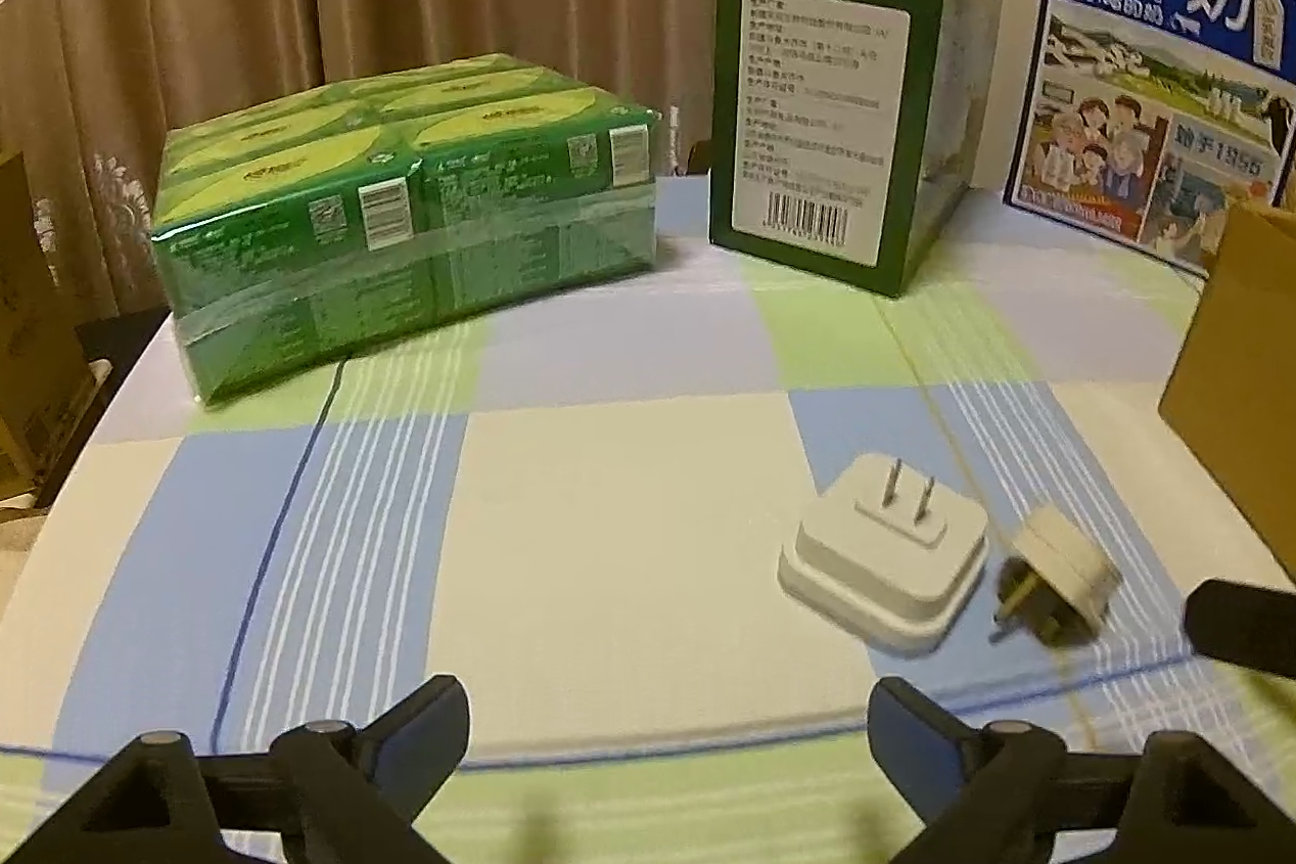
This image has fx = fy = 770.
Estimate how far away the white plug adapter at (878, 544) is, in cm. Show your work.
Physical span ≈ 6.3 cm
Opposite edges: (811, 504), (967, 598)
Apparent span = √((967 - 811)² + (598 - 504)²) = 182 px
Distance from the camera = focal length × physical span / apparent span = 770 × 6.3 / 182 = 26.7 cm
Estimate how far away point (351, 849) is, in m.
0.069
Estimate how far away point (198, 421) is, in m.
0.326
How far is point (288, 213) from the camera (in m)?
0.296
